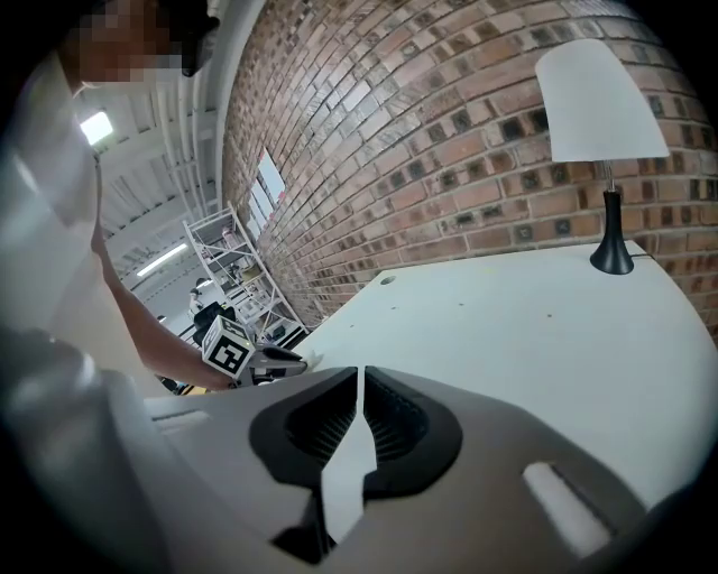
pixel (402, 163) depth estimate ... 41.8 centimetres
pixel (440, 293) depth estimate ... 37.0 centimetres
pixel (503, 242) depth estimate ... 36.0 centimetres
pixel (426, 185) depth estimate ... 41.5 centimetres
pixel (346, 281) depth estimate ... 95.6 centimetres
